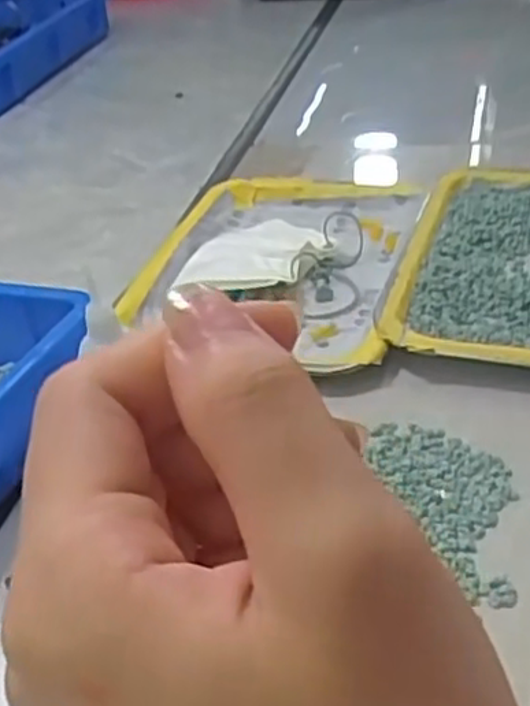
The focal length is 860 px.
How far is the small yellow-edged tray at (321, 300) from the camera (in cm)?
60.8
